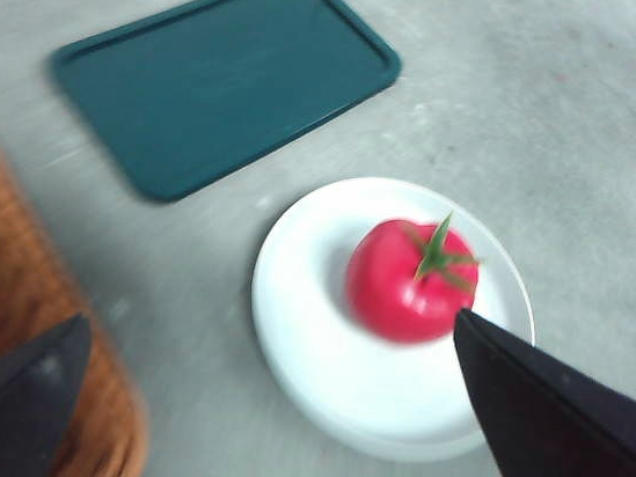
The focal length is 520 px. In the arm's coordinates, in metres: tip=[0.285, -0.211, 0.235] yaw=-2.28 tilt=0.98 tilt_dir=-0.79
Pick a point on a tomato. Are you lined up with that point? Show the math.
Tomato: at (410, 280)
Where the gripper would land, going straight down: (235, 471)
Offset right in the picture ≈ 0.092 m
Offset up in the picture ≈ 0.087 m
Picture right, in the arm's axes = (cos(yaw), sin(yaw)) = (cos(-2.28), sin(-2.28)) = (-0.651, -0.759)
Picture up, in the arm's axes = (-sin(yaw), cos(yaw)) = (0.759, -0.651)
Move = offset right · picture right + offset up · picture up = 0.092 · (-0.651, -0.759) + 0.087 · (0.759, -0.651) = (0.006, -0.126) m
Goal = tip + move = (0.285, -0.211) + (0.006, -0.126) = (0.291, -0.337) m
Distance to move = √(0.006² + (-0.126)²) = 0.126 m
Lined up (within 0.02 m)? 0.126 ≥ 0.02, so no
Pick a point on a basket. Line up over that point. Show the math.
Basket: at (0, 315)
Where the gripper would land, going straight down: (235, 471)
Offset right in the picture ≈ -0.141 m
Offset up in the picture ≈ 0.079 m
Picture right, in the arm's axes = (cos(yaw), sin(yaw)) = (cos(-2.28), sin(-2.28)) = (-0.651, -0.759)
Picture up, in the arm's axes = (-sin(yaw), cos(yaw)) = (0.759, -0.651)
Move = offset right · picture right + offset up · picture up = -0.141 · (-0.651, -0.759) + 0.079 · (0.759, -0.651) = (0.152, 0.056) m
Goal = tip + move = (0.285, -0.211) + (0.152, 0.056) = (0.437, -0.155) m
Distance to move = √(0.152² + 0.056²) = 0.162 m
Lined up before moving (within 0.02 m)? 0.162 ≥ 0.02, so no
